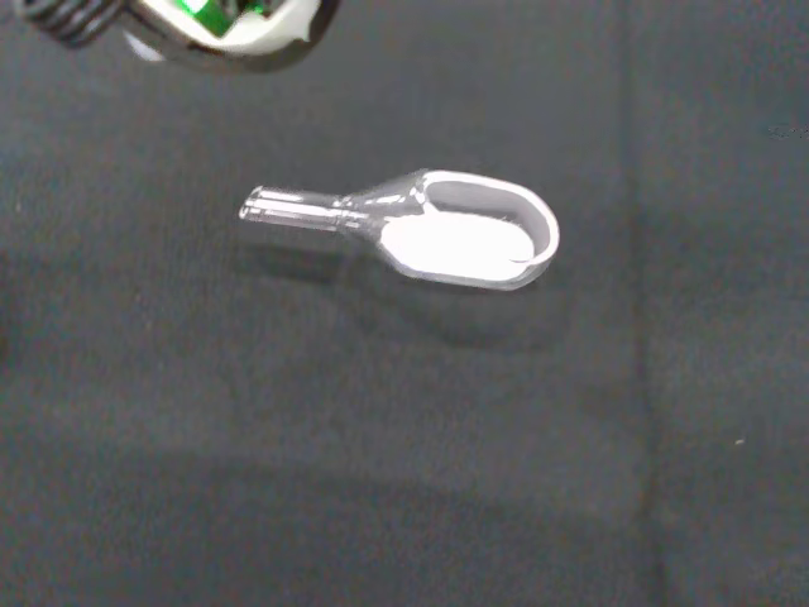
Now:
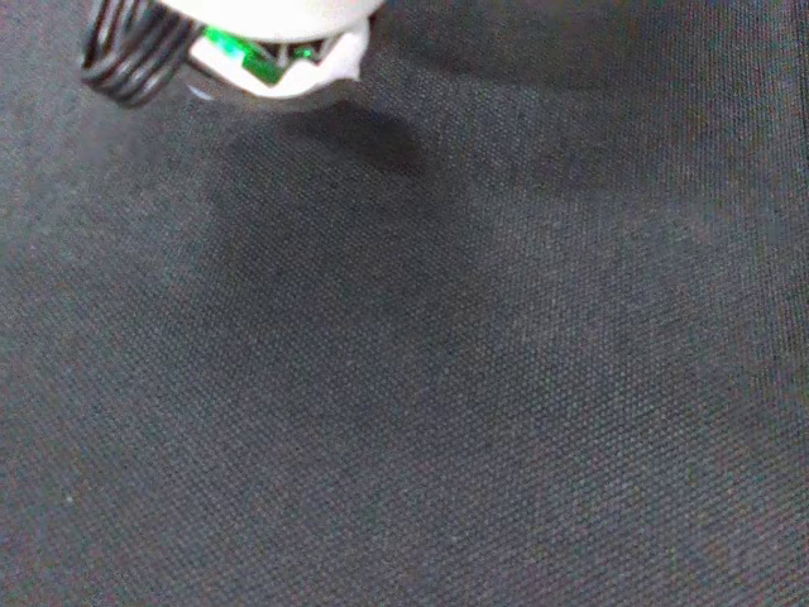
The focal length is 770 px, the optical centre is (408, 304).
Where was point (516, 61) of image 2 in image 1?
[484, 337]
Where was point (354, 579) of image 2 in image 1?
out of view
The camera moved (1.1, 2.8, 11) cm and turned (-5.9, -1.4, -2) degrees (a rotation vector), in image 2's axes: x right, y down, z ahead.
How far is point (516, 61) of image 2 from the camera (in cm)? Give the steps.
Same point in image 1: (484, 337)
Lens distortion: small
Corrected for the turn = (484, 337) rotated by (5.9, 1.4, 2) degrees = (503, 261)
Shift in y = 261 - 61 = 200 px
Pixels from centre = 261 - 304 = -43 px
Depth = (focal length * move down - pixels from centre * move ahead) / shift = (770 * 2.8 - (-43) * 11) / 200 = (2156 - (-473)) / 200 = 2629 / 200 = 13.1 cm
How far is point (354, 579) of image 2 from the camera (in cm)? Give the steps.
Same point in image 1: out of view, so can't triangulate
Depth: about 9.1 cm
